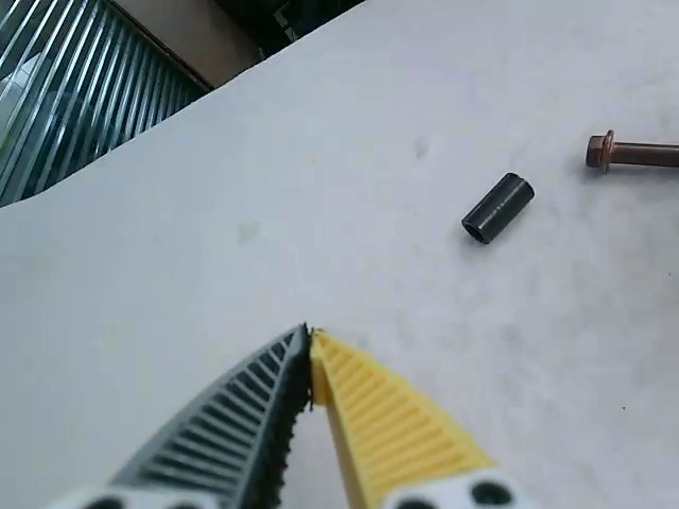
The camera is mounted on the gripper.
the loose black sleeve broader than 30 millimetres
Options: No | Yes
No
Measure how far the white table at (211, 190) and the loose black sleeve at (499, 207) are from each other.
Options: 281 millimetres | 160 millimetres | 91 millimetres
281 millimetres
Estimate how far from the lens the white table is.
Options: 441 millimetres | 223 millimetres | 113 millimetres
441 millimetres
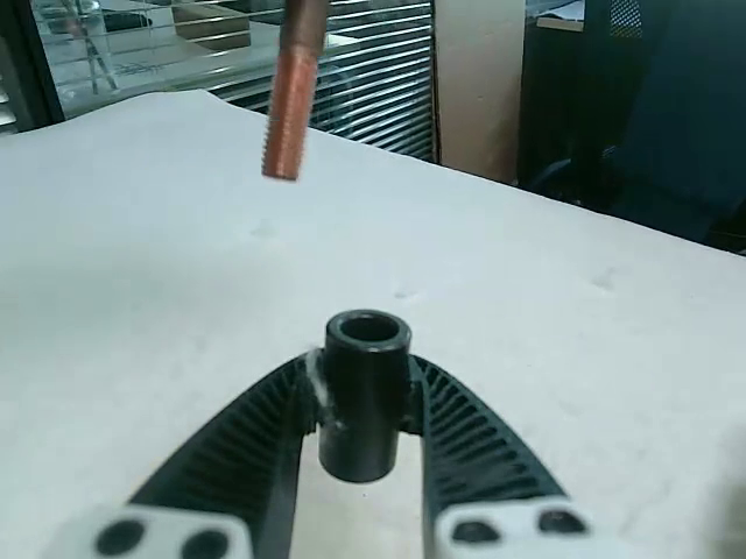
Estimate how far from the lens the black sleeve is.
Options: 122 millimetres | 222 millimetres
122 millimetres
